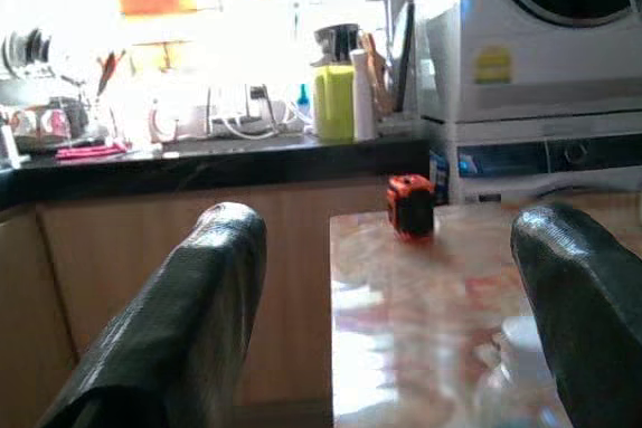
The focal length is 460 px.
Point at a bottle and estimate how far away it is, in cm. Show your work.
Position in the image: (364, 122)
Opposite edges: (361, 49), (365, 139)
Apparent size = √((365 - 361)² + (139 - 49)²) = 90 px
True size ≈ 21.8 cm
Depth = focal length · true size / apparent size = 460 · 21.8 / 90 = 111.4 cm
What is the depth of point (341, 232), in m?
0.738
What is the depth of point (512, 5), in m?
0.912
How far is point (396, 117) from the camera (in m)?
1.206
